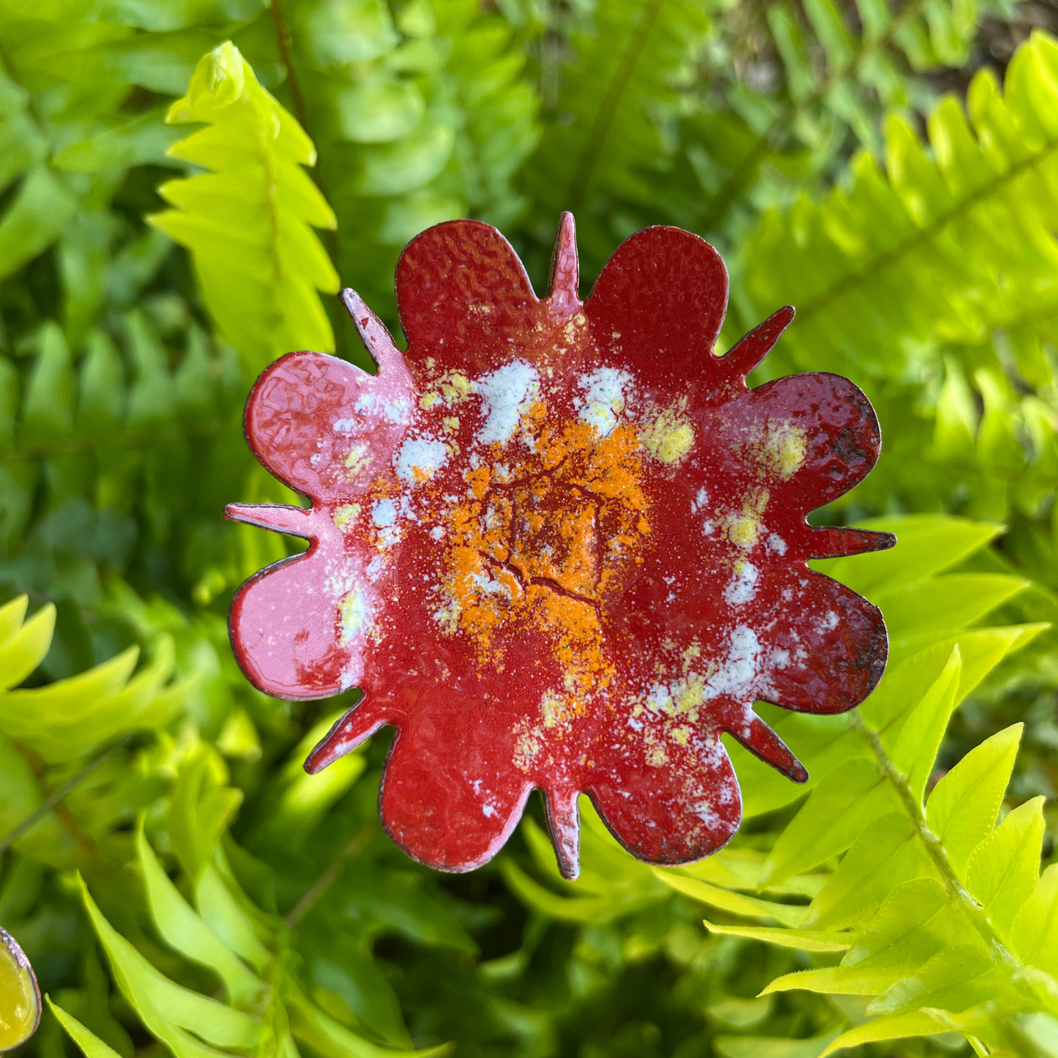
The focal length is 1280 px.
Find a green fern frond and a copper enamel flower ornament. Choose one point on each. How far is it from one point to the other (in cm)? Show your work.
Green fern frond: at (876, 821), depth ≈ 17.2 cm
Copper enamel flower ornament: at (561, 547), depth ≈ 16.0 cm
Gap in the image plane ≈ 5.6 cm
Depth gap = 17.2 - 16.0 = 1.2 cm
Straight-line distance = sqrt(gap in the image plane^2 + depth gap^2) = sqrt(5.6^2 + 1.2^2) = 5.7 cm
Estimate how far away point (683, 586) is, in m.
0.16
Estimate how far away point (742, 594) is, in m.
0.16
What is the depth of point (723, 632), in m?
0.16
